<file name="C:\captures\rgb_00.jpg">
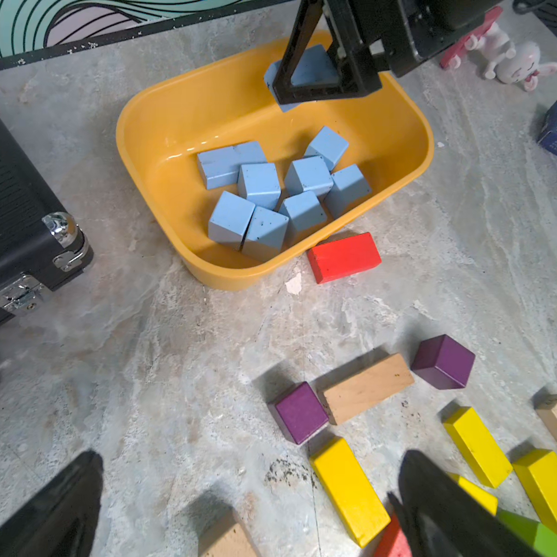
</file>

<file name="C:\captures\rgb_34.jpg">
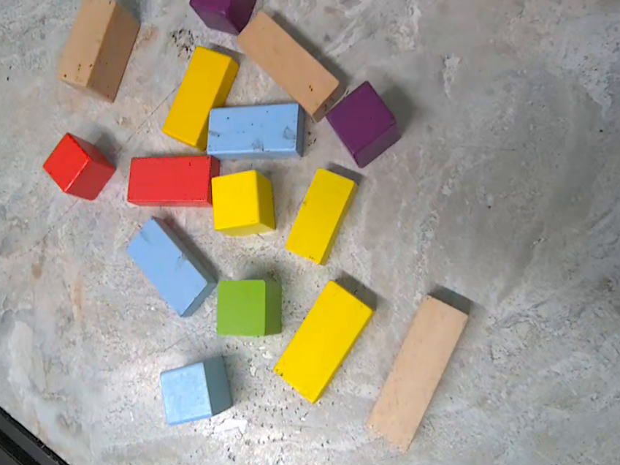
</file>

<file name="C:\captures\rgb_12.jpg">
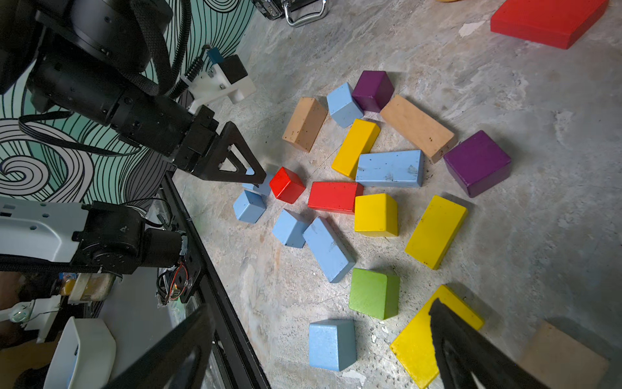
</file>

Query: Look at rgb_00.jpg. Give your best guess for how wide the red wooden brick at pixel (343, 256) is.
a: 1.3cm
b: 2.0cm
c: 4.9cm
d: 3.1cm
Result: d
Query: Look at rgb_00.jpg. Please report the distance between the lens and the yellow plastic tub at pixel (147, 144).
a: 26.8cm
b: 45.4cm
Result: a
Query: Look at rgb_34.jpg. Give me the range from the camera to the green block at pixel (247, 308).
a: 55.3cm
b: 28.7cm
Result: b
